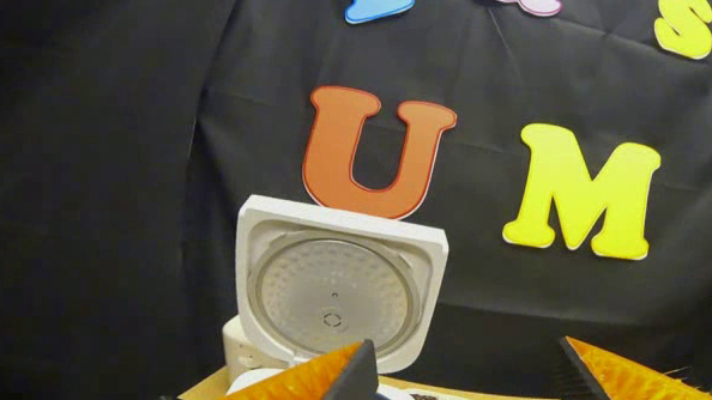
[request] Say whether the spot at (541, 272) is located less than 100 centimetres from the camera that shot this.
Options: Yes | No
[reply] Yes
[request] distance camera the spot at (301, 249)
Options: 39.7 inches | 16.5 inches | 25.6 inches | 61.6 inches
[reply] 16.5 inches
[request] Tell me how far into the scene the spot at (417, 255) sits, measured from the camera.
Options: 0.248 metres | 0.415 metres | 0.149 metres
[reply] 0.415 metres
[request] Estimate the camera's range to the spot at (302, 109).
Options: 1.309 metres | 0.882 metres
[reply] 0.882 metres
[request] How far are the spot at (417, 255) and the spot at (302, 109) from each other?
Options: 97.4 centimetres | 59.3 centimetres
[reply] 59.3 centimetres
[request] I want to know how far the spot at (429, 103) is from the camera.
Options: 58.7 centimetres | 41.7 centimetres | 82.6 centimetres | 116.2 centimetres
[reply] 82.6 centimetres
